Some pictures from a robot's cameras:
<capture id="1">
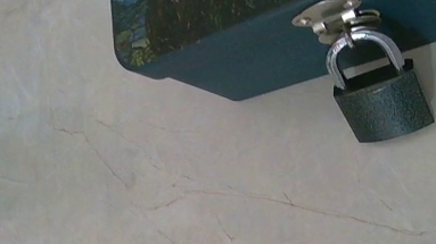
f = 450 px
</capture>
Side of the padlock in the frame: right.
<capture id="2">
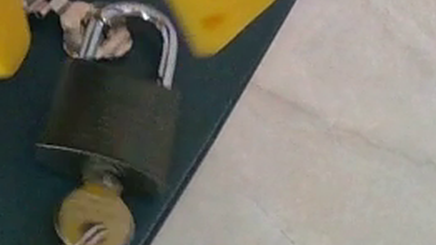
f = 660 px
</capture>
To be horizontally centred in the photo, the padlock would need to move right.
